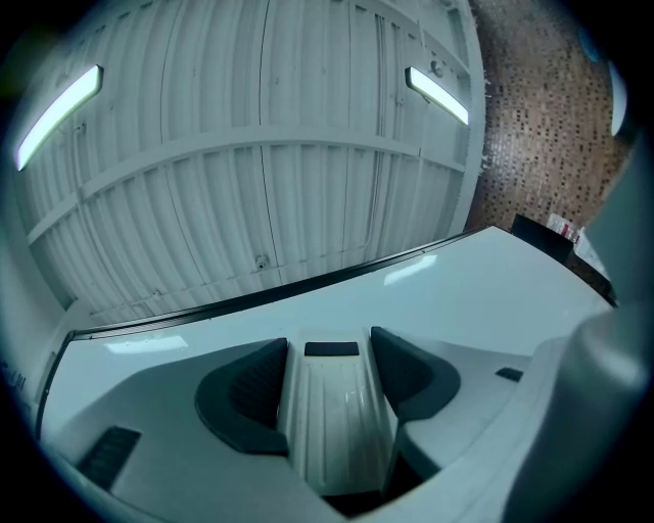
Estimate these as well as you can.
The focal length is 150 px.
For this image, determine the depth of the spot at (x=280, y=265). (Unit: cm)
around 143.1 cm

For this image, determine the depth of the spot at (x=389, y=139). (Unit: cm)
around 112.3 cm

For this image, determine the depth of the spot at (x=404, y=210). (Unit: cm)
around 176.6 cm

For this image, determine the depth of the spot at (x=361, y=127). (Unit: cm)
around 107.4 cm

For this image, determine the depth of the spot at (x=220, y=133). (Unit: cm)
around 67.8 cm

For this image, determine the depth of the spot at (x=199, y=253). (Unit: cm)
around 105.2 cm

